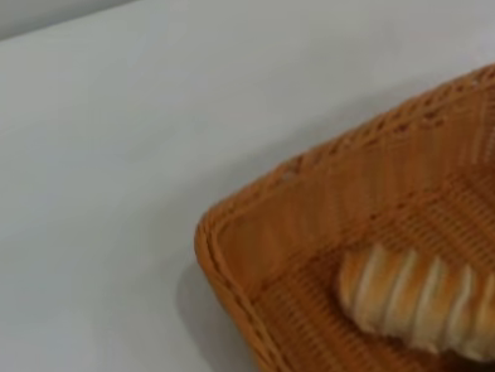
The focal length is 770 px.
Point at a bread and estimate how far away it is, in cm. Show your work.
Pixel: (408, 296)
Opposite edges: (427, 349), (448, 265)
Span in pixels = √((448 - 427)² + (349 - 265)²) = 87 px
True span ≈ 5.6 cm
Depth = focal length · true span / span in pixels = 770 · 5.6 / 87 = 49.6 cm
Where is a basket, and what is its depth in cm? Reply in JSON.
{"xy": [431, 178], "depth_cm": 57.3}
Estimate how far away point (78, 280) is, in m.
0.57
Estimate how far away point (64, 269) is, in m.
0.57
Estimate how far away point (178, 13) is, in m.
0.69
